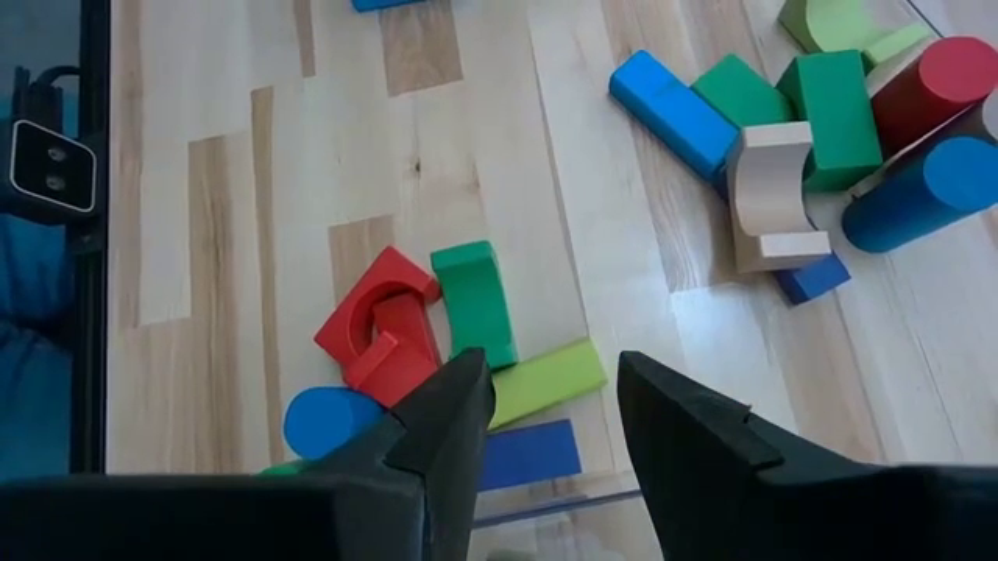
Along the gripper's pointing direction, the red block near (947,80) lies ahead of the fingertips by 12.1 centimetres.
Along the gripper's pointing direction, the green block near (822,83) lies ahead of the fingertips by 16.1 centimetres.
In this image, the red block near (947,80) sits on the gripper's right.
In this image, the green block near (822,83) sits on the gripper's right.
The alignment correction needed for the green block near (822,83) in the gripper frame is 13.9 centimetres to the right and 6.2 centimetres up.
